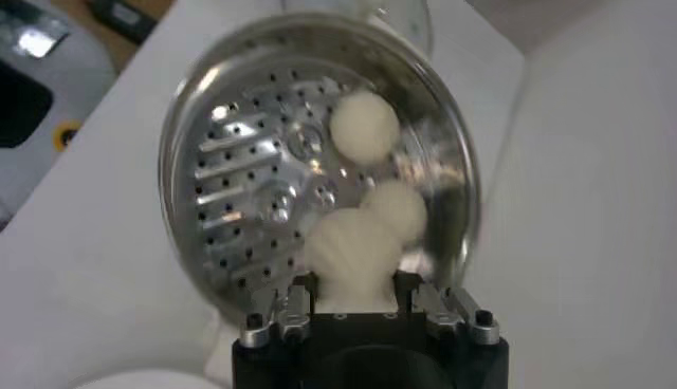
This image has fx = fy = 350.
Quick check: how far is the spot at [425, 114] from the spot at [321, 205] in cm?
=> 15 centimetres
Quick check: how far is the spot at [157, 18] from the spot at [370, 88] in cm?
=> 109 centimetres
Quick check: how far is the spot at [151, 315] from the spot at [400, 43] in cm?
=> 41 centimetres
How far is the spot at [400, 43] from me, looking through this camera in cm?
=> 34 centimetres
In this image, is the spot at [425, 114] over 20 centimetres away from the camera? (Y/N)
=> Y
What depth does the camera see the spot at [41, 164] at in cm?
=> 80 centimetres
